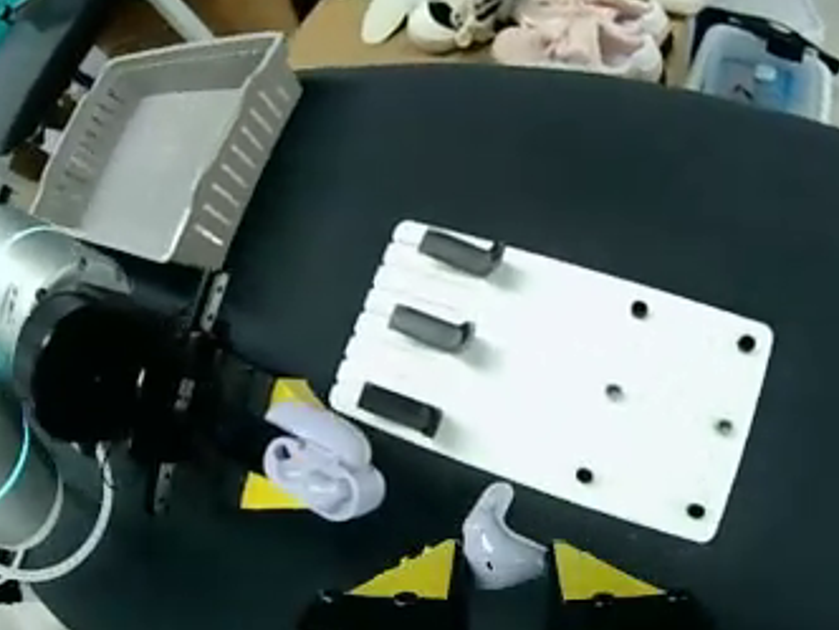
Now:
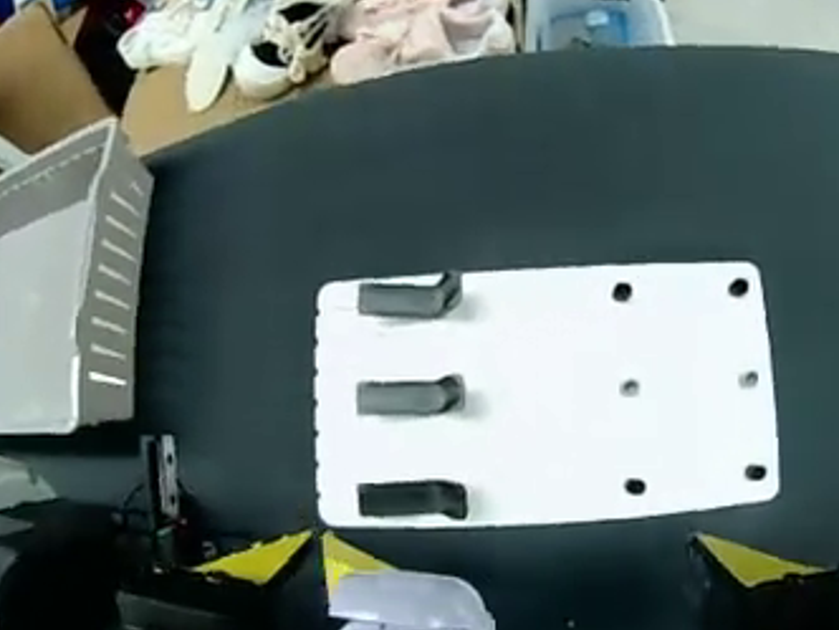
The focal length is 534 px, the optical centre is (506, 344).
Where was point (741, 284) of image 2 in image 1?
[749, 341]
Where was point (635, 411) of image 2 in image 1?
[612, 413]
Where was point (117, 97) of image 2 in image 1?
[304, 7]
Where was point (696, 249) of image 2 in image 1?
[725, 298]
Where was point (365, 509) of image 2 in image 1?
[362, 403]
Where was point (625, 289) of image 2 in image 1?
[641, 308]
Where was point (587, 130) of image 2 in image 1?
[667, 164]
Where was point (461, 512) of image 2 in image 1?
[431, 432]
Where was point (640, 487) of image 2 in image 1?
[588, 477]
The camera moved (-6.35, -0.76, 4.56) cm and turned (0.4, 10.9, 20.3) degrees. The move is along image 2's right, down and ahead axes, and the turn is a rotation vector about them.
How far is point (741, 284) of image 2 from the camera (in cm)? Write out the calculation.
In image 1: (749, 341)
Lens distortion: too large to triangulate
Depth ≈ 32.9 cm
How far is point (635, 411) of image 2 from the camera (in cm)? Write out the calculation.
In image 1: (612, 413)
Lens distortion: small
Corrected for the turn = (612, 413) rotated by (-0.4, -10.9, -20.3) degrees = (529, 393)
Shift in x = 529 - 635 = -106 px
Pixels from centre = 529 - 506 = 23 px
Depth = (focal length * move right - pixels from centre * move ahead) / shift = (534 * (-6.35) - 23 * 4.56) / (-106) = (-3390.9 - 104.88) / (-106) = -3495.78 / (-106) = 33.0 cm
